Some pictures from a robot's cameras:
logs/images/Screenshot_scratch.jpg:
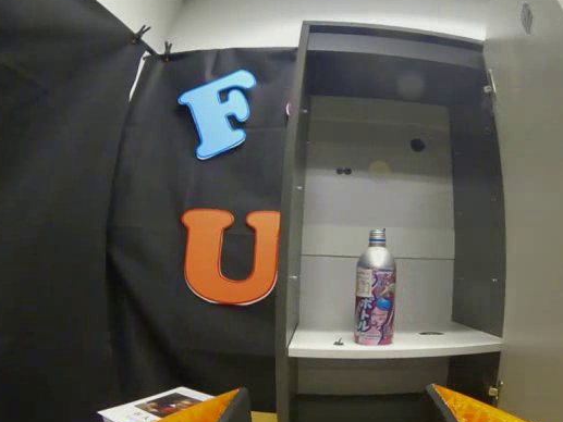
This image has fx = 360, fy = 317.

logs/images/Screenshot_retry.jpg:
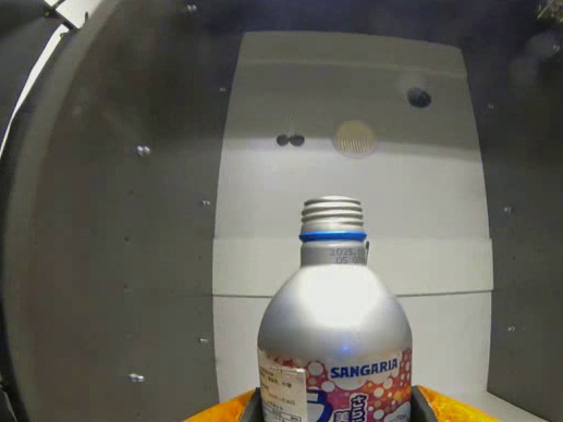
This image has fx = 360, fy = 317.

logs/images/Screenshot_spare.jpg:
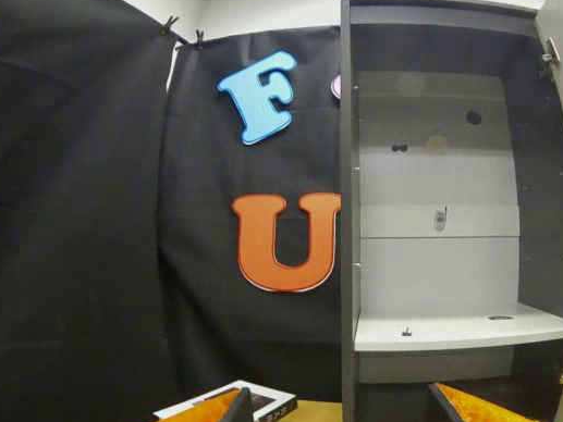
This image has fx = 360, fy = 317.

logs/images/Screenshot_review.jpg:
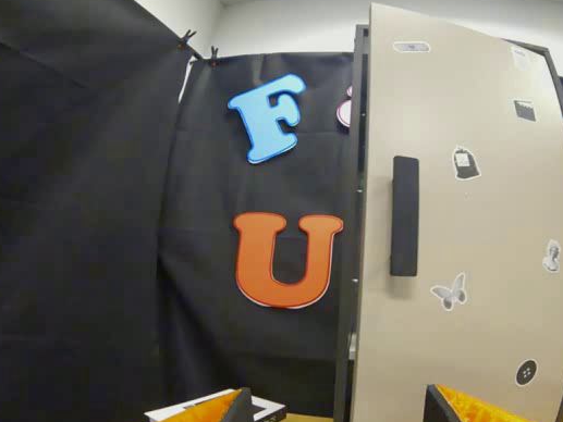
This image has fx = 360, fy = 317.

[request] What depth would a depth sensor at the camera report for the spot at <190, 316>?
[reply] 97.3 cm
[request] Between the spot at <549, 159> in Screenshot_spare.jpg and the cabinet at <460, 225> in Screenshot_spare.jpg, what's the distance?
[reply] 24.3 cm
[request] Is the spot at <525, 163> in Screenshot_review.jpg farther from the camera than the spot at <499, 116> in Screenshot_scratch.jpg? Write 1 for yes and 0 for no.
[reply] 0
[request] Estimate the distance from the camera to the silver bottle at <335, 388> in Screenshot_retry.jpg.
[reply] 9.7 cm
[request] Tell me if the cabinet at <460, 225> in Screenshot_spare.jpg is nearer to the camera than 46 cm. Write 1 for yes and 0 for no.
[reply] 0
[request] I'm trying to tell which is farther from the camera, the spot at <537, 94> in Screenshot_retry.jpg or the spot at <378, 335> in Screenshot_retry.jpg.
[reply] the spot at <537, 94> in Screenshot_retry.jpg
